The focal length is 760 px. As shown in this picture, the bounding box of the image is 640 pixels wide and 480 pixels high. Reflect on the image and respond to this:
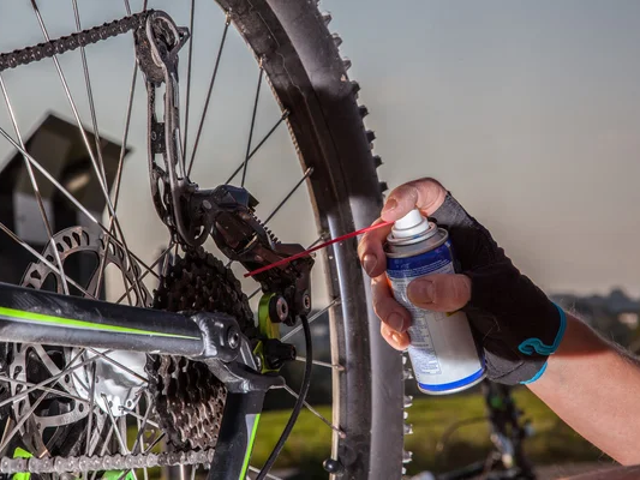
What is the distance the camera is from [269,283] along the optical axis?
882mm

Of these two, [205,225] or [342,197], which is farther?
[342,197]

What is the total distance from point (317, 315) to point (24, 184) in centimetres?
94

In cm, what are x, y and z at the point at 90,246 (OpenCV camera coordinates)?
(-29, 1, 96)

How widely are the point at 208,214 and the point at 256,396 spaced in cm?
20

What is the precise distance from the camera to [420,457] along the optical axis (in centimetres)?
424

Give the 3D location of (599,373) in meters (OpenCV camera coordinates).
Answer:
(0.38, 0.18, 1.03)

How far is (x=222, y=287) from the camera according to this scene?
0.82 metres

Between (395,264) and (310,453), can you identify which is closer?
(395,264)

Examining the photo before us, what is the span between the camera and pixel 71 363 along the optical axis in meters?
0.83

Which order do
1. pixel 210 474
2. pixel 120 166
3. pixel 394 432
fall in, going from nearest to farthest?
pixel 210 474, pixel 120 166, pixel 394 432

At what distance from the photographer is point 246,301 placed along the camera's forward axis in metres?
0.85

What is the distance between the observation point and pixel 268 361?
2.78ft

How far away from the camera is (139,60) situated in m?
0.85

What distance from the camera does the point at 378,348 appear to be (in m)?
1.09

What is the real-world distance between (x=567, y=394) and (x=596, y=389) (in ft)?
0.13

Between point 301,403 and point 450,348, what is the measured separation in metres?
0.19

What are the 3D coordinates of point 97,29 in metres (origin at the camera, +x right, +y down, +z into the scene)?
(-0.24, -0.23, 0.82)

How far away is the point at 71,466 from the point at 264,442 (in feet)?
10.6

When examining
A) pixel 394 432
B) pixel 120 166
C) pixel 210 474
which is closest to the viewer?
pixel 210 474

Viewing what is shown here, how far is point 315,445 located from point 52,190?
2.38 m

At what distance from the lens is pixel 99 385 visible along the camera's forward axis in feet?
2.82

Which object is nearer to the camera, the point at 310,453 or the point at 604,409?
the point at 604,409
